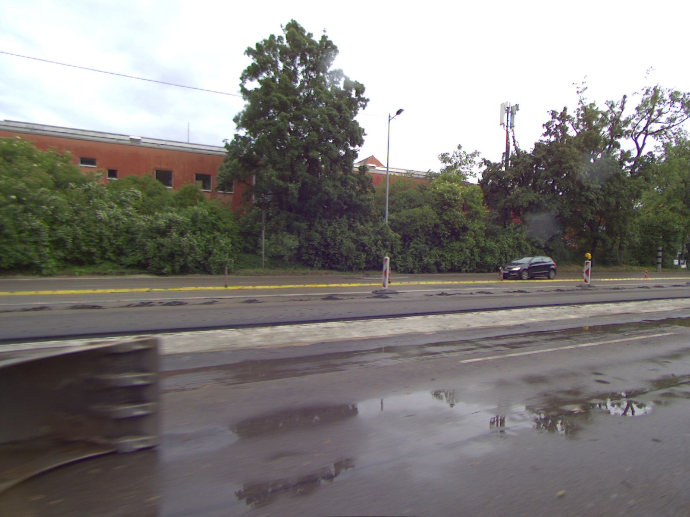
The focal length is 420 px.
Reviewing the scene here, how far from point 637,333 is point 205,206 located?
2036 cm

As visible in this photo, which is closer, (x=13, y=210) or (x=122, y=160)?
(x=13, y=210)

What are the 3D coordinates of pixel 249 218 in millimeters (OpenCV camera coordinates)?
(-5524, -2243, 25373)

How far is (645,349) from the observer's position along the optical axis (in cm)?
686

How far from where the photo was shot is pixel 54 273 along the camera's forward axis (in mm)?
19599

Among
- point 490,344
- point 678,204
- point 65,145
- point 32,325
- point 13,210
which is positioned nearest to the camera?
point 490,344

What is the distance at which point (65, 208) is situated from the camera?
68.8 ft

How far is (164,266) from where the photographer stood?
21.0 m

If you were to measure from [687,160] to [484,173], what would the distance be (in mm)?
23804

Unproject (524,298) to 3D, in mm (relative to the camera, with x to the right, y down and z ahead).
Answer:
(5722, 1228, 13154)

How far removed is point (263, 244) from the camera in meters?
25.2

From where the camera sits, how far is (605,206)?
122 feet

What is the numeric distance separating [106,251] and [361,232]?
43.9ft

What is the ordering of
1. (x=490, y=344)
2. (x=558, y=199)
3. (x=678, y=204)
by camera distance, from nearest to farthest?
(x=490, y=344)
(x=558, y=199)
(x=678, y=204)

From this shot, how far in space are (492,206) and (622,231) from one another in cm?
1493

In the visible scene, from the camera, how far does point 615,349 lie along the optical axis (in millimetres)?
6851

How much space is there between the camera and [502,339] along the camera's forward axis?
7.70 meters

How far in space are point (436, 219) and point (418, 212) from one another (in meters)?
1.58

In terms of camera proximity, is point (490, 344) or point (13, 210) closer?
point (490, 344)

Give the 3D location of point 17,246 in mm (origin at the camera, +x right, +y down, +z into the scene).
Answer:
(-13813, -489, 18963)

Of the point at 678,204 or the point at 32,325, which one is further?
the point at 678,204

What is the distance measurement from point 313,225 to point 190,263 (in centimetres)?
703

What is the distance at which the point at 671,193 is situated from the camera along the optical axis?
44981 millimetres
